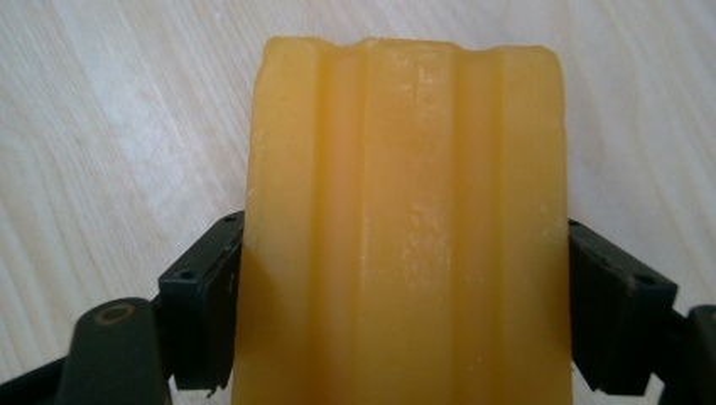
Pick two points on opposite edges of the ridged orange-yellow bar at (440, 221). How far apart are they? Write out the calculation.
Real span ≈ 6.7 cm
Edge pixels: (245, 221), (566, 221)
Span in the image = 566 - 245 = 321 px
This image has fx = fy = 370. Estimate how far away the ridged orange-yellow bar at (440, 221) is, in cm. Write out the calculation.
Distance from the camera = focal length × real span / span in the image = 370 × 6.7 / 321 = 7.7 cm
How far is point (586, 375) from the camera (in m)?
0.07
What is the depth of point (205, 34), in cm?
12.2
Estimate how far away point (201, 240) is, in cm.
7.8
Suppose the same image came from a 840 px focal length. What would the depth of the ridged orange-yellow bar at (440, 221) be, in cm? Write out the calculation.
Distance from the camera = focal length × real span / span in the image = 840 × 6.7 / 321 = 17.5 cm
